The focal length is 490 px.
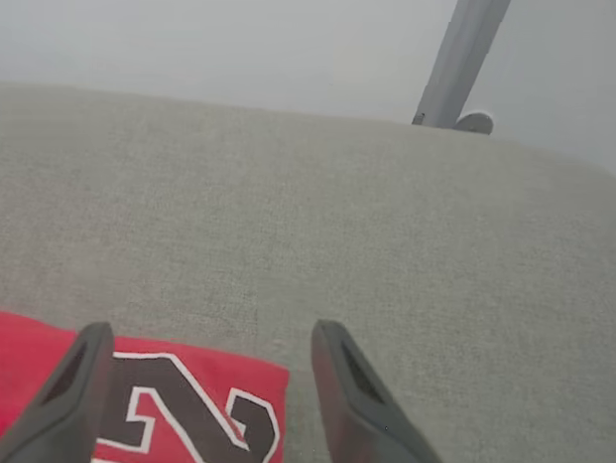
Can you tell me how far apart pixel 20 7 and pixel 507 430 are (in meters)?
0.58

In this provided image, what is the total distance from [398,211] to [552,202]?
0.374 feet

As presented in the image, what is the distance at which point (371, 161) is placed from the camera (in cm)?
35.6

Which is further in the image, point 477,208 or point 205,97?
point 205,97

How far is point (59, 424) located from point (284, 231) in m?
0.22

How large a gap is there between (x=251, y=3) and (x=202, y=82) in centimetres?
10.5

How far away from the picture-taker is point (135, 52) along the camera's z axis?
53.8 cm

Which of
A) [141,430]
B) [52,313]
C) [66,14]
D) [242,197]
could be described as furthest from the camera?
[66,14]

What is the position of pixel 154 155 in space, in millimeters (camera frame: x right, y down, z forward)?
(-102, -51, 319)

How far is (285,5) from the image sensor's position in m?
0.52

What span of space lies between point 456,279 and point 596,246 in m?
0.11

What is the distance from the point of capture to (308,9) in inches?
20.75

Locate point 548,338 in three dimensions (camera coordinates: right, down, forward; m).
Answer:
(0.118, 0.054, 0.272)

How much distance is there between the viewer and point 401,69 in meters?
0.58

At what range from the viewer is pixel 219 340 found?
22.8 cm

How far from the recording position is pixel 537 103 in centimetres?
68.0

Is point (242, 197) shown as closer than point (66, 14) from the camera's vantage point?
Yes

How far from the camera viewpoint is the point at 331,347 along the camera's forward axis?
96 millimetres

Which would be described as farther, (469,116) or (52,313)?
(469,116)

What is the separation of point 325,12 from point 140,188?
0.33m

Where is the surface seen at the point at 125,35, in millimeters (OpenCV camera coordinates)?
(-200, -219, 524)

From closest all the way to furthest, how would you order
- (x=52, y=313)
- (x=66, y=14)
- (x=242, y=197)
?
(x=52, y=313)
(x=242, y=197)
(x=66, y=14)

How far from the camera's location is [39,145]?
12.07 inches
